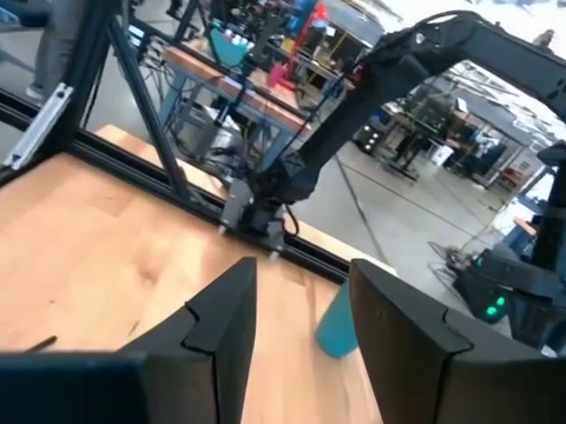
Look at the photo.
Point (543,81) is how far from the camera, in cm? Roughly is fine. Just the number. 40
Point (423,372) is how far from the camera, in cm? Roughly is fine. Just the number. 7
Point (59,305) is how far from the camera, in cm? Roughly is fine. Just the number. 39
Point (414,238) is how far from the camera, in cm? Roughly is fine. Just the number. 417
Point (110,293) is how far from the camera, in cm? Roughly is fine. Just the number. 44
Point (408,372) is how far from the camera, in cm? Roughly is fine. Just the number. 7
